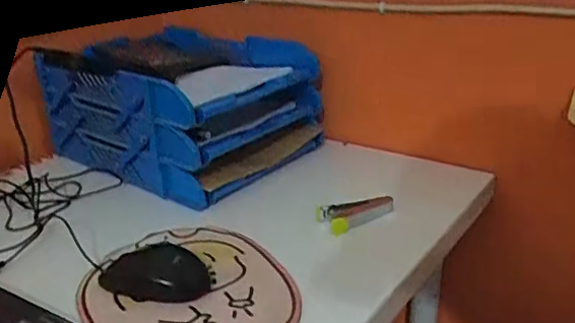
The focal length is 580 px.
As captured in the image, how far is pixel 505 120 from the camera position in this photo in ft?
3.125

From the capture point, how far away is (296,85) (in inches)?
32.29

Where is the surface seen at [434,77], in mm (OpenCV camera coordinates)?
(212, -121, 836)

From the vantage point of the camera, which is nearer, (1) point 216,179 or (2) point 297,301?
(2) point 297,301

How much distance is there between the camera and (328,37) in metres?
0.945

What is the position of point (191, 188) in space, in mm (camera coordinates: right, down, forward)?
(-117, 33, 704)

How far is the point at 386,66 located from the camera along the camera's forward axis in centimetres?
93.0

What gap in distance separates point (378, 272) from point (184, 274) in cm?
25.3

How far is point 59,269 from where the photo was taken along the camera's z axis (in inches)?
22.45

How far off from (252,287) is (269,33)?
639mm

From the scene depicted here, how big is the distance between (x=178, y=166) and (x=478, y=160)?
68.6 centimetres

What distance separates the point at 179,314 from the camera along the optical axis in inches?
20.18

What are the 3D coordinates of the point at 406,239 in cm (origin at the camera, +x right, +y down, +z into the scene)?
(14.1, 9.2, 68.6)

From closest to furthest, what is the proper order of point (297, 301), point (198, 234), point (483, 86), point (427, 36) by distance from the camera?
point (297, 301), point (198, 234), point (427, 36), point (483, 86)

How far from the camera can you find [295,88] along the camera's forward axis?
0.825 m

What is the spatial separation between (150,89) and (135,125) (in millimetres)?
63

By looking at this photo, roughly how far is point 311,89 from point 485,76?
9.38 inches

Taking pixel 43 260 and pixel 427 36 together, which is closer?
pixel 43 260

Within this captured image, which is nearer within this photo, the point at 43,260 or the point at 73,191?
the point at 43,260

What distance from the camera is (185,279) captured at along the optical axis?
0.542 metres

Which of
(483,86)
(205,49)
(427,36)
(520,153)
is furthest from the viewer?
(520,153)

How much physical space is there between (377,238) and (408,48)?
28.6cm

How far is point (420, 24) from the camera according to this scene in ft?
2.250
